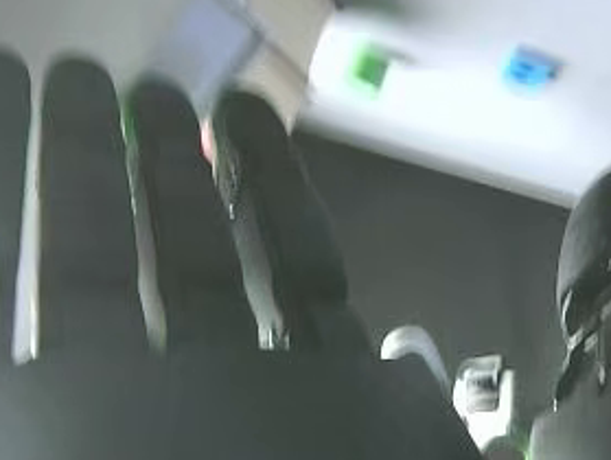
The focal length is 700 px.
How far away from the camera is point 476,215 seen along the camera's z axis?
3.230ft

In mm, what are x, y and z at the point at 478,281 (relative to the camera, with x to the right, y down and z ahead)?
(243, 72, 972)

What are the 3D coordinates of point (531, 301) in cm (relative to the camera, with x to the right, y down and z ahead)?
(31.8, 10.0, 96.8)

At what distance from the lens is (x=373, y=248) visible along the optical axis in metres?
0.978

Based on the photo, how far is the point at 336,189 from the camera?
38.84 inches

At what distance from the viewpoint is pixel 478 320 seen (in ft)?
3.164

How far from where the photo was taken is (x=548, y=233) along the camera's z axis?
3.213 feet

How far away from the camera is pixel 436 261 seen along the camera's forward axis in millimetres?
976

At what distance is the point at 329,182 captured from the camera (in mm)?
987

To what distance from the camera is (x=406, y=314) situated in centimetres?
96.5

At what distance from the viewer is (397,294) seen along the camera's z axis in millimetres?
969
